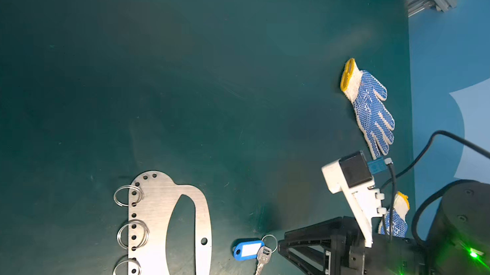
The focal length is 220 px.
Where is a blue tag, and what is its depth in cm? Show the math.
Location: (245, 251)
Edge pixels: (233, 252), (259, 248)
Apparent span = √((259 - 233)² + (252 - 248)²) = 26 px
Physical span ≈ 3.6 cm
Depth = focal length · physical span / apparent span = 220 · 3.6 / 26 = 30.5 cm
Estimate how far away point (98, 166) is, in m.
0.204
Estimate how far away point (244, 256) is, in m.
0.290
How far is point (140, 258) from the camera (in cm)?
22.1
